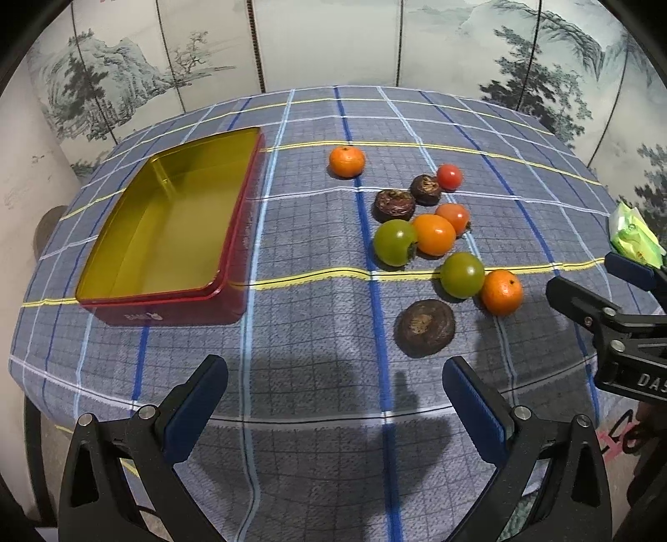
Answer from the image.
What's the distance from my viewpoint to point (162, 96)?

76.1 cm

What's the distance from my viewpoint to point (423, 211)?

24.6 cm

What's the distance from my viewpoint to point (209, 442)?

13.8 cm

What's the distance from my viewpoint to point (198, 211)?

25.9 cm

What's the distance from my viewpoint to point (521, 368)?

15.6 cm

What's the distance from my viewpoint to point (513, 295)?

16.3 cm

